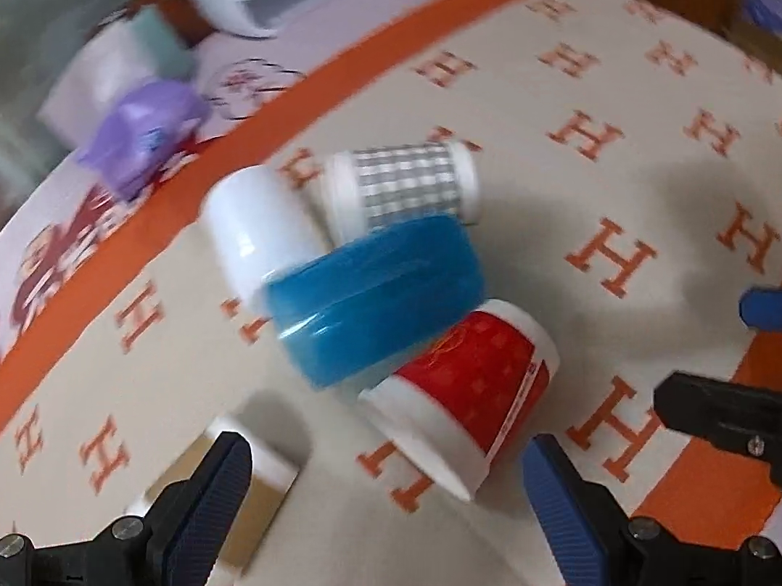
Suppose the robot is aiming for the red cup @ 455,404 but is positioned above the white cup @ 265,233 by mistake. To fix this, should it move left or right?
Right.
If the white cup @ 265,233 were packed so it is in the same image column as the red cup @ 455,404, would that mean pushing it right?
Yes.
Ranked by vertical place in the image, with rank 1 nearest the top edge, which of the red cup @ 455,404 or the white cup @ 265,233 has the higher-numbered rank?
The red cup.
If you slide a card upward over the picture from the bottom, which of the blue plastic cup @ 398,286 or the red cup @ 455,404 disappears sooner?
The red cup.
